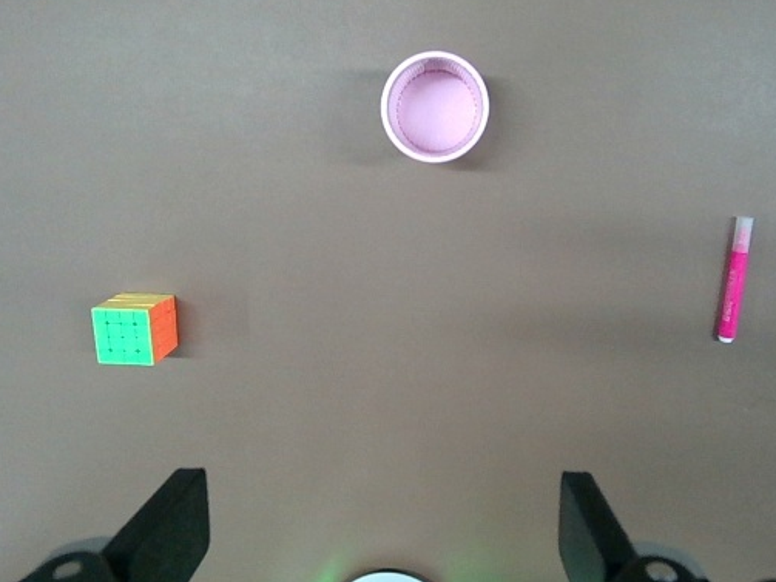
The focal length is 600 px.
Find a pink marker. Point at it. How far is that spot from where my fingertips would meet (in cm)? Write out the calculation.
Where the fingertips would meet: at (383, 509), depth ~ 16.4 cm
Pink marker: at (735, 280), depth ~ 60.4 cm
Forward = object depth - fingertip depth = 60.4 - 16.4 = 44.0 cm
Right of the fingertips ~ 33.0 cm
Down from the fingertips ~ -6.5 cm
Straight-line distance = sqrt(forward**2 + right**2 + down**2) = sqrt(44.0**2 + 33.0**2 + (-6.5)**2) = 55.4 cm
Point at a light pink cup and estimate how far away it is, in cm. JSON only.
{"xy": [434, 108], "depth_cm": 58.2}
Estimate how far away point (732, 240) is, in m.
0.60
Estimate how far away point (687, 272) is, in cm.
61.3
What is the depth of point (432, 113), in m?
0.58
